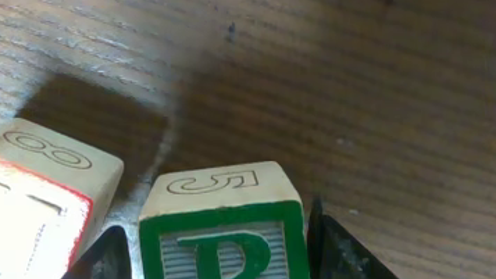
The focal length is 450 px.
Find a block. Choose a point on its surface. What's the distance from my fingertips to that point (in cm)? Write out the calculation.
Where the fingertips would meet: pixel (209, 263), depth ≈ 9.5 cm
Block: pixel (222, 218), depth ≈ 8.0 cm
Forward = object depth - fingertip depth = 8.0 - 9.5 = -1.5 cm
Right of the fingertips ≈ 0.2 cm
Down from the fingertips ≈ -1.3 cm
Total distance = √(forward² + right² + down²) = √((-1.5)² + 0.2² + (-1.3)²) = 2.0 cm
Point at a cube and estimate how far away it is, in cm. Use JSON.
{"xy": [18, 190], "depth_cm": 8.0}
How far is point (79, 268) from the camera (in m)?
0.074
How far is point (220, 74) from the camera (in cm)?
10.9
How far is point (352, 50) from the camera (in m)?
0.108
